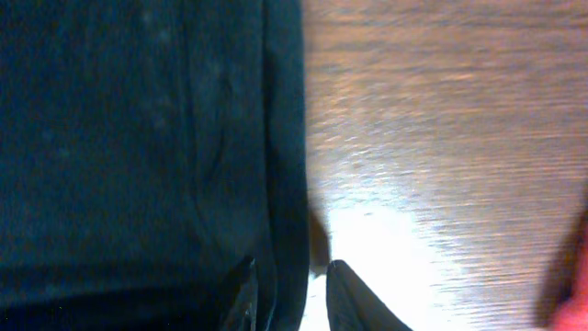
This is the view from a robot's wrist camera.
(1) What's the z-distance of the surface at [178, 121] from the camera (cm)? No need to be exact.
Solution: About 8 cm from the camera.
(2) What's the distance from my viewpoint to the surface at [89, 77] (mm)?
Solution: The depth is 79 mm.
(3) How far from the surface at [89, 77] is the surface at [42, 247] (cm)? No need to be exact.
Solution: ~5 cm
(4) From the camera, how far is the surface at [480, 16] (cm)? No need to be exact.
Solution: Maybe 9 cm.
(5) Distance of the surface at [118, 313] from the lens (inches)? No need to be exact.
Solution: Roughly 4 in from the viewpoint.
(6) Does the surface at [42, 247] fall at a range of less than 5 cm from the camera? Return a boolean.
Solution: False
